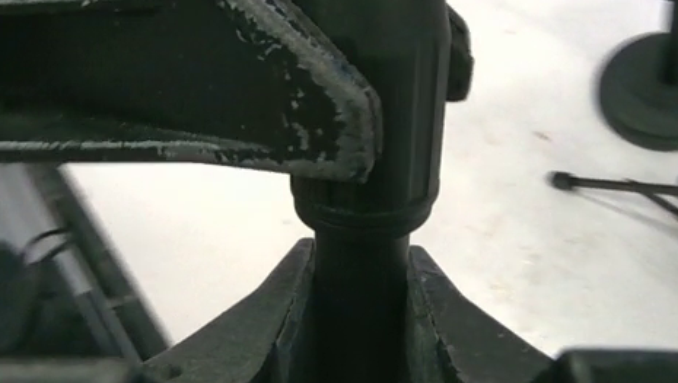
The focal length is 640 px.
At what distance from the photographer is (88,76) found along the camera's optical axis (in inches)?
3.91

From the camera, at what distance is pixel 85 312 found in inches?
22.52

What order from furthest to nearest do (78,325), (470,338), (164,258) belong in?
(164,258), (78,325), (470,338)

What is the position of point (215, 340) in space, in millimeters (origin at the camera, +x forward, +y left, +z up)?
(89, 17, -21)

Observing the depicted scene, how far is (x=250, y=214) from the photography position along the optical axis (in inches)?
23.08

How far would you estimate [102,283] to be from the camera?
59.8 cm

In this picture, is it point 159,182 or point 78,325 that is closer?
point 78,325

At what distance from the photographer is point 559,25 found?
1.905 ft

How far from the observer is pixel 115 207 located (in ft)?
2.116

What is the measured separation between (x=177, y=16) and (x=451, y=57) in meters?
0.044

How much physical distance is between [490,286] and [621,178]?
0.443 feet

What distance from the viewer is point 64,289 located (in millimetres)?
586

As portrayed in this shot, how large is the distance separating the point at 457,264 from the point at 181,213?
0.273 meters

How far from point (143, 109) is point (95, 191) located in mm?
610

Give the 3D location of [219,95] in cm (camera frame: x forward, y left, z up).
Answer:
(9.1, 1.7, 1.4)

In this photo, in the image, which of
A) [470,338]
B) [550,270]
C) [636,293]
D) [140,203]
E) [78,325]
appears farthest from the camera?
[140,203]

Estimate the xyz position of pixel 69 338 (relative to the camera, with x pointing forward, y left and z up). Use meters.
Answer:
(0.535, 0.222, -0.121)

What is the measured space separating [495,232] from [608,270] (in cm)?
8.9

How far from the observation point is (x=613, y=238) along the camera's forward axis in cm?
46.4

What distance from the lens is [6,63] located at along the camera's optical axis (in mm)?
105

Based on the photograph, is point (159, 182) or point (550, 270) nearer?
point (550, 270)
